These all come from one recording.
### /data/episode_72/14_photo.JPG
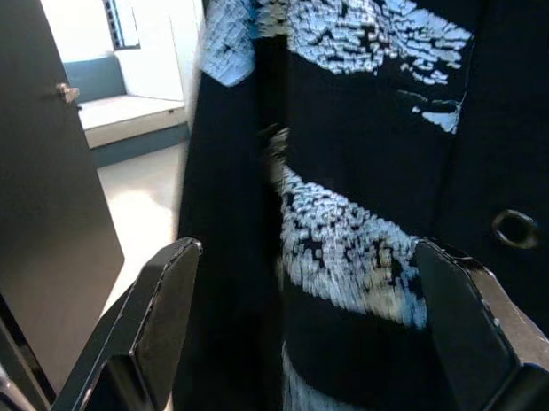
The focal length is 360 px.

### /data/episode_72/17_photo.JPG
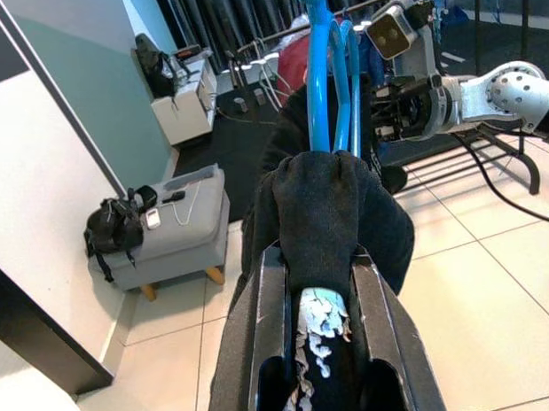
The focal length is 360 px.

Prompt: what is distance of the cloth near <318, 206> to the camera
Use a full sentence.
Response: The photo places the cloth near <318, 206> at a depth of 9.4cm.

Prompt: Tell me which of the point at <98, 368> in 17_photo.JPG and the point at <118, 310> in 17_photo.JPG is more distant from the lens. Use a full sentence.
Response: Of the point at <98, 368> in 17_photo.JPG and the point at <118, 310> in 17_photo.JPG, the more remote from the camera is the point at <118, 310> in 17_photo.JPG.

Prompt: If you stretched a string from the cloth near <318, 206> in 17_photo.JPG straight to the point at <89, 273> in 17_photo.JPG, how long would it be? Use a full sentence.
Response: Measured in 3D, the distance from the cloth near <318, 206> in 17_photo.JPG to the point at <89, 273> in 17_photo.JPG is 135.7cm.

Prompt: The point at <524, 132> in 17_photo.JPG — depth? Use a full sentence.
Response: The range from the camera to the point at <524, 132> in 17_photo.JPG is 41.1cm.

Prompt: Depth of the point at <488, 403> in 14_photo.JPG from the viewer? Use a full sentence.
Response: Seen from the camera, the point at <488, 403> in 14_photo.JPG lies at a depth of 7.1cm.

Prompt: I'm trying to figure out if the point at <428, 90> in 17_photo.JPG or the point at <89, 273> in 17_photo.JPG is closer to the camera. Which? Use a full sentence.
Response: Comparing the point at <428, 90> in 17_photo.JPG and the point at <89, 273> in 17_photo.JPG, the smaller distance from the camera belongs to the point at <428, 90> in 17_photo.JPG.

